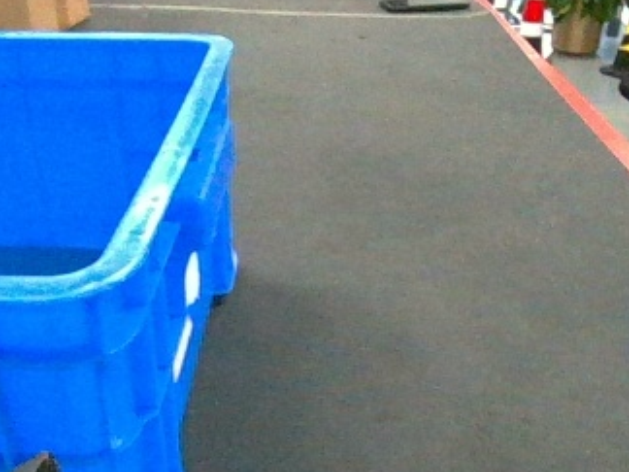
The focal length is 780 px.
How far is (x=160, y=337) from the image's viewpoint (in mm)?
316

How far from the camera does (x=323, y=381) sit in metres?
0.471

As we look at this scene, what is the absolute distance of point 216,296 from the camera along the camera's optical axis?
1.827 feet

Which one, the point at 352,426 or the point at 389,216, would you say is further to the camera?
the point at 389,216

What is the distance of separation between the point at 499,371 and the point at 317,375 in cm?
11.6

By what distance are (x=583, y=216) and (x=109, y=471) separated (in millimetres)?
540

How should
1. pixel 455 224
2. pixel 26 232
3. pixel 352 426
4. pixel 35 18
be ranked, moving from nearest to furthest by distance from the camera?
pixel 352 426 < pixel 26 232 < pixel 455 224 < pixel 35 18

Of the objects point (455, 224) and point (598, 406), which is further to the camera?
point (455, 224)

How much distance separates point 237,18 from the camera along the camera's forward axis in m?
1.440

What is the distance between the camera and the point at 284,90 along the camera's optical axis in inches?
41.05

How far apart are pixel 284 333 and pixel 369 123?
0.465 m

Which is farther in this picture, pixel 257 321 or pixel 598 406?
pixel 257 321

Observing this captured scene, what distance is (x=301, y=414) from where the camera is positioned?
1.446 ft

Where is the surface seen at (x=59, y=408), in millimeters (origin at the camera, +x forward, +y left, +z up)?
(268, 90, -61)

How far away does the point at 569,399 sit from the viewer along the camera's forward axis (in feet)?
1.515

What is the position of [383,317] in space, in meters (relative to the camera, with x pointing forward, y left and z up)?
(0.541, -0.048, -0.058)

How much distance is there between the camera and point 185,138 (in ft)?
1.179

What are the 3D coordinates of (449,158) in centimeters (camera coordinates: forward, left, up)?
(83.6, -14.4, 8.2)

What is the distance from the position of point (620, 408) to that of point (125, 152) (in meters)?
0.362

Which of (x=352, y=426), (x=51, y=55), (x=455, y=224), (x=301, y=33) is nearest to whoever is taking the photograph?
(x=352, y=426)

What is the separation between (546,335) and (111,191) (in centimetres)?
32.0

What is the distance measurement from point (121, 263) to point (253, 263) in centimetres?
35.4

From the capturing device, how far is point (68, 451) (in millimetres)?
278
